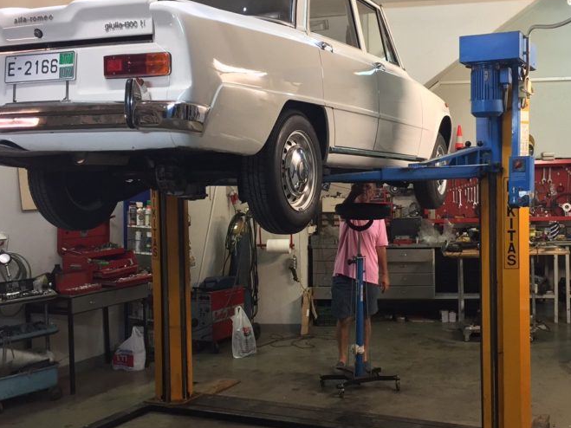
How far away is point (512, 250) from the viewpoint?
13.7ft

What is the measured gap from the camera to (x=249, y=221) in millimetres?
8055

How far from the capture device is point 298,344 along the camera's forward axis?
7.50 metres

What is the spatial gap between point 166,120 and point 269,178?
0.64 metres

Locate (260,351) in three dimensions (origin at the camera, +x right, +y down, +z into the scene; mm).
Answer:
(-262, 1453, 7303)

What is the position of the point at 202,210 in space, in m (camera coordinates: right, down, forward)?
(-0.96, -0.04, 8.15)

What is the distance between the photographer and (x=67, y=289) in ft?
19.6

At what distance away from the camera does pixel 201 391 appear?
18.9 feet

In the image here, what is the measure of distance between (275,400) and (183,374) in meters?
0.76

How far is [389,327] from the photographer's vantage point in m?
8.29

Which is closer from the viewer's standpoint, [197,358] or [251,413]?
[251,413]

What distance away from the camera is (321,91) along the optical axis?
3.35 m

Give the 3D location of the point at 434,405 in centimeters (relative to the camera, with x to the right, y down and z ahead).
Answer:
(116, 149, 527)

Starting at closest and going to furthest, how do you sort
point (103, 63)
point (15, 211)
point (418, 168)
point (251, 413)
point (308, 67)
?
point (103, 63) → point (308, 67) → point (418, 168) → point (251, 413) → point (15, 211)

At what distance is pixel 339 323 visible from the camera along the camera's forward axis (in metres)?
6.11

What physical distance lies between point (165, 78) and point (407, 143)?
88.3 inches

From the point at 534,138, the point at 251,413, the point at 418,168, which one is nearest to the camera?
the point at 418,168

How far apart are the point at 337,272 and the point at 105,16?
3.59 meters

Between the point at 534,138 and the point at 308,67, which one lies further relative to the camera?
the point at 534,138

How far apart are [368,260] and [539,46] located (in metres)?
5.18

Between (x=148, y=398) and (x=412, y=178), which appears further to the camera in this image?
(x=148, y=398)

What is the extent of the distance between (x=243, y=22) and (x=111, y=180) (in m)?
1.57

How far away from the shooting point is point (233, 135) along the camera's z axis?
273 cm
